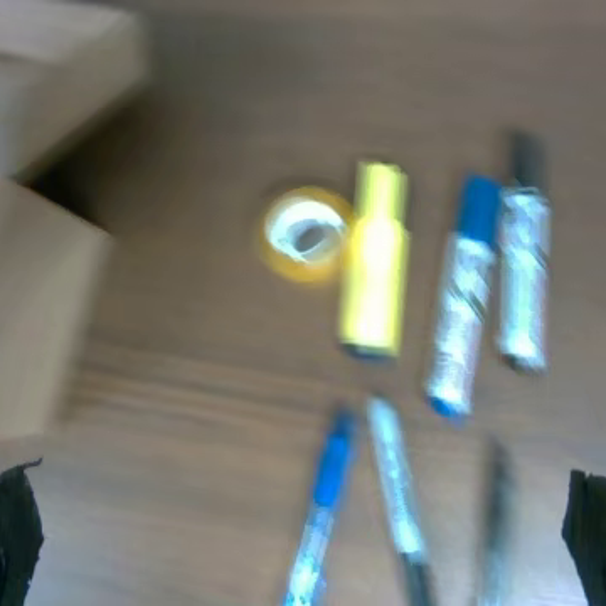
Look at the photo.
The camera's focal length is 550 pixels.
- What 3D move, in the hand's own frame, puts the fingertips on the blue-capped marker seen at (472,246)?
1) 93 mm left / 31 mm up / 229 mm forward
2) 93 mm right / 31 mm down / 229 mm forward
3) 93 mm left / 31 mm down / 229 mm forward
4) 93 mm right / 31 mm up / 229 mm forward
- 2
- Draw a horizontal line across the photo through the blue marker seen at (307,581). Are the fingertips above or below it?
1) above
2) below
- 1
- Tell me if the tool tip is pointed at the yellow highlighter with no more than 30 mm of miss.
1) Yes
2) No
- 2
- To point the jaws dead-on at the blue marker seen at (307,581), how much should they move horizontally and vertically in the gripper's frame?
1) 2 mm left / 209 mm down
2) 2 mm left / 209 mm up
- 1
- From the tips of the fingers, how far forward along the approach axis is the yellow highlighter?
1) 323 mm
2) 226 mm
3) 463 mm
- 2
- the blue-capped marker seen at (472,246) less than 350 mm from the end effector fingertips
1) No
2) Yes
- 2
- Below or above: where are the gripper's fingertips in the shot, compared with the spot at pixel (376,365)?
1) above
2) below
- 2
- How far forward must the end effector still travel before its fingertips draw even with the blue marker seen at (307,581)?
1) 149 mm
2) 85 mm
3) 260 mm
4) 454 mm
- 1
